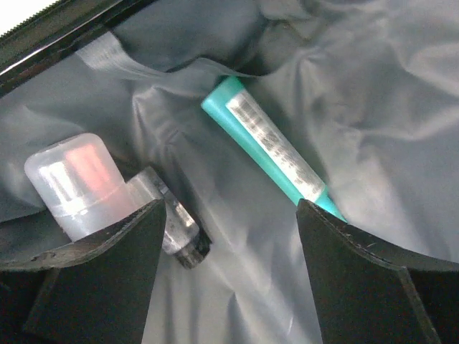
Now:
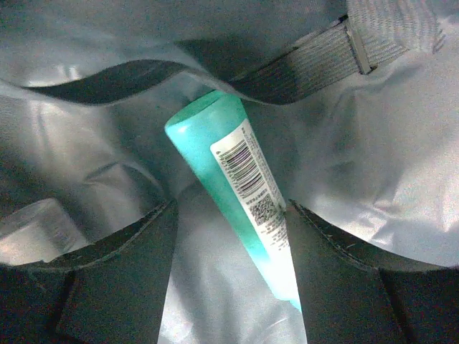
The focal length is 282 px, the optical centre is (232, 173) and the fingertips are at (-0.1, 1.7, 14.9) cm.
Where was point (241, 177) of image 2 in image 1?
[249, 120]
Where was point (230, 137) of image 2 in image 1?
[236, 99]
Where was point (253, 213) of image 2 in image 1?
[264, 143]
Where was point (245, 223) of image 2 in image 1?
[261, 152]
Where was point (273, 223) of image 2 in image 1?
[279, 149]
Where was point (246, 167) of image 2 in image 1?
[250, 114]
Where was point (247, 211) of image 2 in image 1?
[258, 142]
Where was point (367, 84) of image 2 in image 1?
[309, 51]
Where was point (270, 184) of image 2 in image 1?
[270, 124]
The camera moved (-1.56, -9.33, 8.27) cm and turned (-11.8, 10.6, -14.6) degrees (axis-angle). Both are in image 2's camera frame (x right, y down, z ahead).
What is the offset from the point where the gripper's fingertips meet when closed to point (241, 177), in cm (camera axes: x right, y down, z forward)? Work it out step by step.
Match in image 1: (249, 120)
Lens distortion: small
Without the rotation = (249, 120) rotated by (11.8, -10.6, 14.6) degrees = (218, 57)
Shift in y = 57 - 177 = -120 px
Pixels from centre = 57 - 173 = -116 px
Depth = (focal length * move down - pixels from centre * move ahead) / shift = (282 * (-9.33) - (-116) * 8.27) / (-120) = (-2631.06 - (-959.32)) / (-120) = -1671.74 / (-120) = 13.9 cm
Right of the camera = (x - centre x) * depth / focal length = (241 - 232) * 13.9 / 282 = 0.4 cm
Down from the camera = (y - centre y) * depth / focal length = (177 - 173) * 13.9 / 282 = 0.2 cm
From the fingertips = (right, down, depth) - fingertips = (0.4, 0.2, 13.9) - (-0.1, 1.7, 14.9) = (0.5, -1.5, -1.0) cm
If I closed now, would that point be between the fingertips? maybe
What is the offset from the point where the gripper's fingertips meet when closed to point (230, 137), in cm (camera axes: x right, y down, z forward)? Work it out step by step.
Match in image 1: (236, 99)
Lens distortion: small
Without the rotation = (236, 99) rotated by (11.8, -10.6, 14.6) degrees = (210, 29)
Shift in y = 29 - 137 = -108 px
Pixels from centre = 29 - 173 = -144 px
Depth = (focal length * move down - pixels from centre * move ahead) / shift = (282 * (-9.33) - (-144) * 8.27) / (-108) = (-2631.06 - (-1190.88)) / (-108) = -1440.18 / (-108) = 13.3 cm
Right of the camera = (x - centre x) * depth / focal length = (230 - 232) * 13.3 / 282 = -0.1 cm
Down from the camera = (y - centre y) * depth / focal length = (137 - 173) * 13.3 / 282 = -1.7 cm
From the fingertips = (right, down, depth) - fingertips = (-0.1, -1.7, 13.3) - (-0.1, 1.7, 14.9) = (0.0, -3.4, -1.6) cm
If I closed now, would that point be between the fingertips? no
